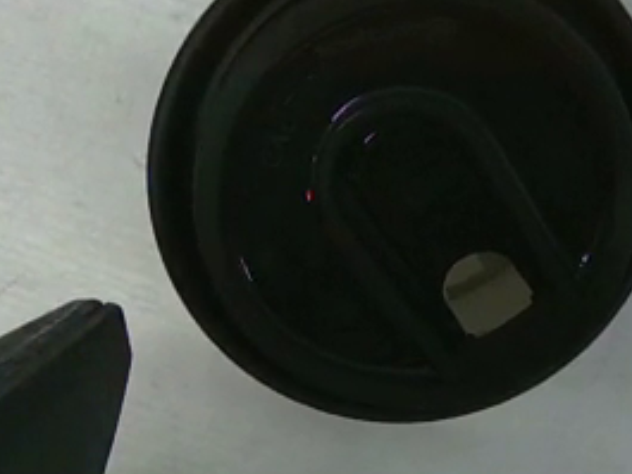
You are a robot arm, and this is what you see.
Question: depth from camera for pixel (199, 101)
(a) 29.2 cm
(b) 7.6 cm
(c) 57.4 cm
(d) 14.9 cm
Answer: (d) 14.9 cm

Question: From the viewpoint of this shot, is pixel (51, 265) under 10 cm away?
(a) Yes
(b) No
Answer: (b) No

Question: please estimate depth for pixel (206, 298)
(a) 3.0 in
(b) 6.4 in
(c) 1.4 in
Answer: (b) 6.4 in

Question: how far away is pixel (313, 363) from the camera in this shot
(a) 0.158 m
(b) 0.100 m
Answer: (a) 0.158 m

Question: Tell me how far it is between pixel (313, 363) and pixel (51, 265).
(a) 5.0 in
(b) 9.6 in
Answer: (a) 5.0 in

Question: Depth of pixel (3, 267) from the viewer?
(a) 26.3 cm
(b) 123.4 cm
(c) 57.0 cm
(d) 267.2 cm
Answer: (a) 26.3 cm

